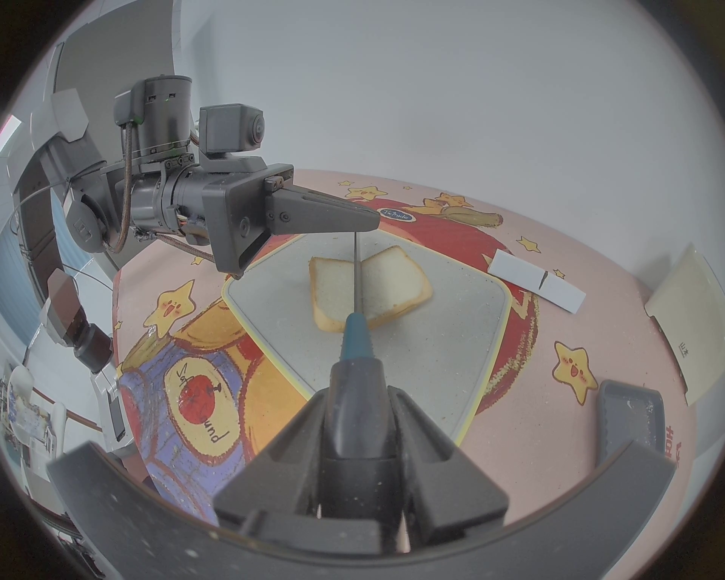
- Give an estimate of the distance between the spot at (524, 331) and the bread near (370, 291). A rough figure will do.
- A straight line from the spot at (524, 331) to the bread near (370, 291) would be 15 centimeters long.
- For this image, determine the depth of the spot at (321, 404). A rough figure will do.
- The depth of the spot at (321, 404) is 7 centimeters.
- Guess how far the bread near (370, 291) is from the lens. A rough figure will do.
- The camera's distance to the bread near (370, 291) comes out to 17 centimeters.
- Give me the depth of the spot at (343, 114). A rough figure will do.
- From the lens, the spot at (343, 114) is about 38 centimeters away.
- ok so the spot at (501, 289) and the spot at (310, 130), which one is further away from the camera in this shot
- Given the spot at (501, 289) and the spot at (310, 130), the farther one from the lens is the spot at (310, 130).
